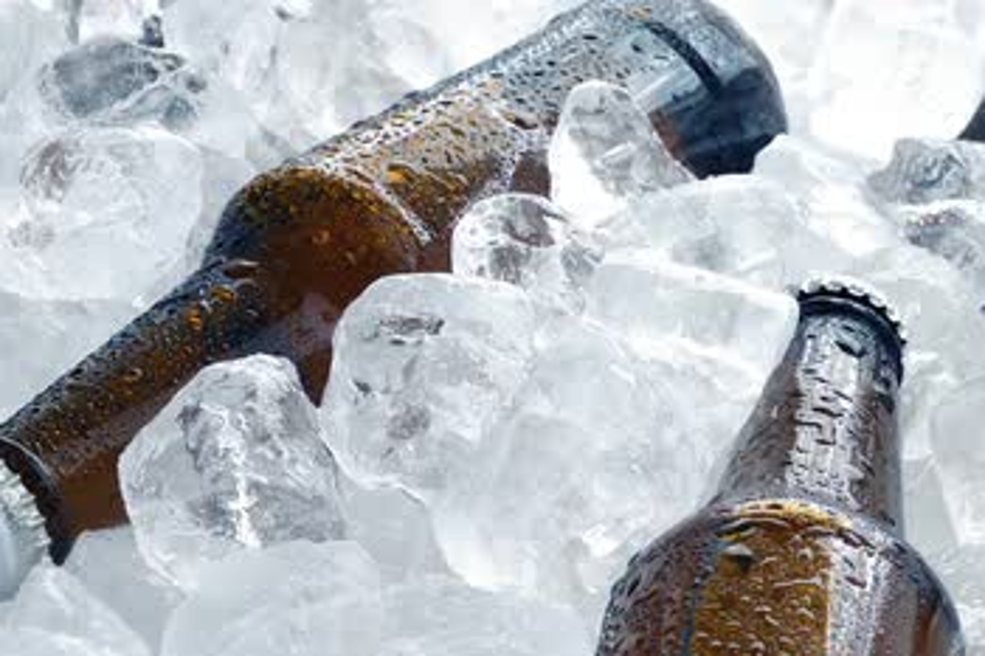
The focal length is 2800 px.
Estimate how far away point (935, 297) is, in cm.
89.6
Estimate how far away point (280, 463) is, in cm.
80.2
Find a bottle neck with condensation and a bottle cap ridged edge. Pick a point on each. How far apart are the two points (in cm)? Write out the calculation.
Bottle neck with condensation: at (828, 415), depth ≈ 74.5 cm
Bottle cap ridged edge: at (851, 294), depth ≈ 77.8 cm
Gap in the image plane ≈ 3.5 cm
Depth gap = 77.8 - 74.5 = 3.3 cm
Straight-line distance = √(gap in the image plane² + depth gap²) = √(3.5² + 3.3²) = 4.8 cm
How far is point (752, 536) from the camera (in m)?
0.688
